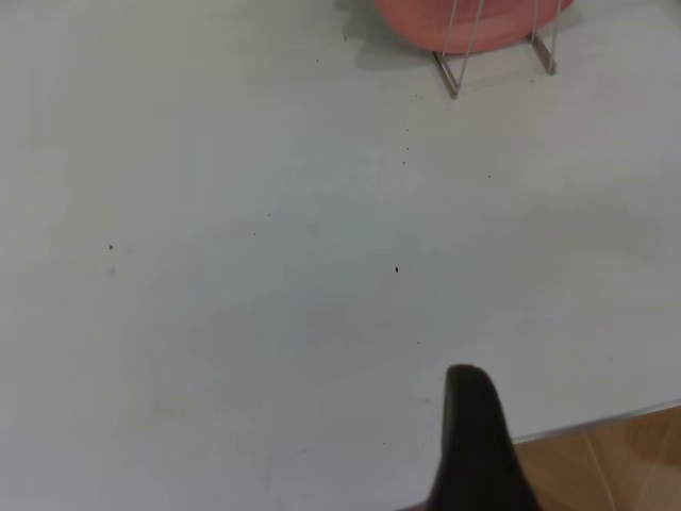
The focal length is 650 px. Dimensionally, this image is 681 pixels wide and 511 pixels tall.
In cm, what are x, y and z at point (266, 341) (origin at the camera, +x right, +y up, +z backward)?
(-5.5, -5.3, -44.4)

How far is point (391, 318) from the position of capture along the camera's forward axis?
0.446 meters

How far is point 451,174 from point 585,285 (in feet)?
0.420

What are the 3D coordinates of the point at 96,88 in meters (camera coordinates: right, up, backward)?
(-0.212, 0.147, -0.555)

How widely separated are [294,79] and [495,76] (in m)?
0.167

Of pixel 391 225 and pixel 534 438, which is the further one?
pixel 391 225

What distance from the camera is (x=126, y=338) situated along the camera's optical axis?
1.478 ft

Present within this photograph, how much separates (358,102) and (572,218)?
194mm

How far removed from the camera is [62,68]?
0.568m

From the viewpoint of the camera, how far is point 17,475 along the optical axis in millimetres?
412

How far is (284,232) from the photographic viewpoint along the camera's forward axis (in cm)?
48.2

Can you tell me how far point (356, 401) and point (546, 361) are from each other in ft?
0.413

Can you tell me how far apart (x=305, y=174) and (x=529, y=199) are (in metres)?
0.170

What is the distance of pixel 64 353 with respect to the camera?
44.8cm

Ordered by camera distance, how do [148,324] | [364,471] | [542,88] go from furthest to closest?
[542,88] → [148,324] → [364,471]

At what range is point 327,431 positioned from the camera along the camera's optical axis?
413mm

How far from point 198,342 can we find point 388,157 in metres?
0.202

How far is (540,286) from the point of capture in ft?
1.478

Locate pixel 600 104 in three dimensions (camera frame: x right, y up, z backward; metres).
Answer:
(0.200, 0.126, -0.521)

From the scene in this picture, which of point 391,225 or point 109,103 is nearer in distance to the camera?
point 391,225

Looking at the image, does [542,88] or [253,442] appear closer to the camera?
[253,442]

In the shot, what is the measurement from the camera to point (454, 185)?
493 millimetres

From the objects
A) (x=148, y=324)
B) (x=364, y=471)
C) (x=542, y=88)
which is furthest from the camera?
(x=542, y=88)
